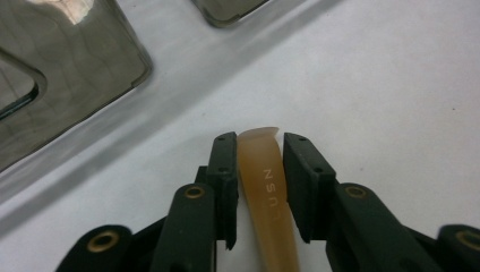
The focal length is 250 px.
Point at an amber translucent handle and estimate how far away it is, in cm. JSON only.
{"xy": [262, 175], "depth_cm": 9.0}
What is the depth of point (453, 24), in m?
0.13
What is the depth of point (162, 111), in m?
0.12
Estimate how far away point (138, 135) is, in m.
0.11
